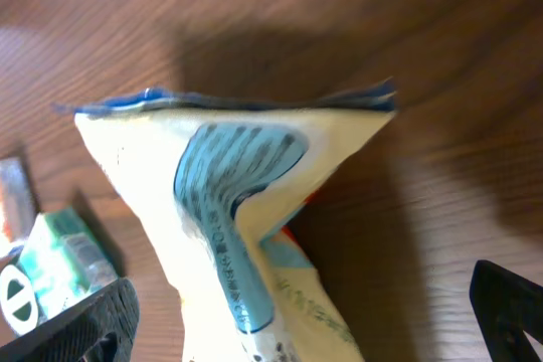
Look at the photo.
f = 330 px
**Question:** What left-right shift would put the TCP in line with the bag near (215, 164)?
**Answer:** left: 2.2 cm

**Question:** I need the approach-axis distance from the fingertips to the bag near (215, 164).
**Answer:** 1.2 cm

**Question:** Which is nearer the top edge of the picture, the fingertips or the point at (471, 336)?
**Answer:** the fingertips

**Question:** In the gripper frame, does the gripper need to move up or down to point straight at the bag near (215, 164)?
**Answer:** up

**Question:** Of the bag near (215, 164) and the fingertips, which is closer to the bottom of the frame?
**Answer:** the fingertips

